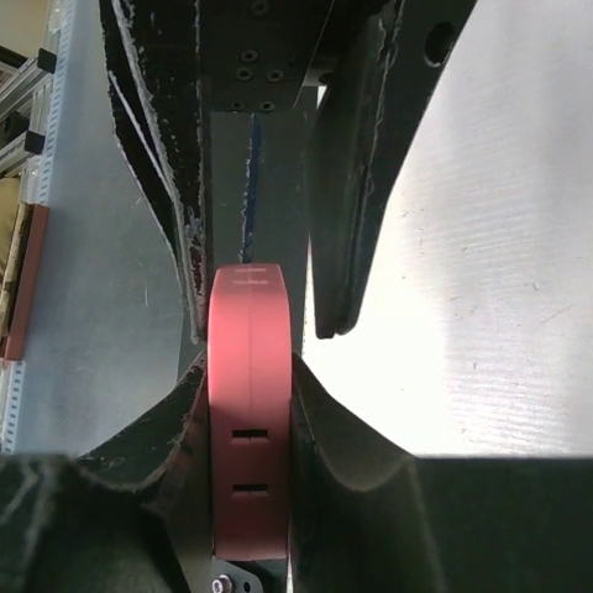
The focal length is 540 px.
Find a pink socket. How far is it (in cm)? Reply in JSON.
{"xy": [250, 334], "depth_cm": 11.3}
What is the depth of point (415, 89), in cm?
13.5
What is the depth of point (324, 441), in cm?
8.5
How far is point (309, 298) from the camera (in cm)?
33.8
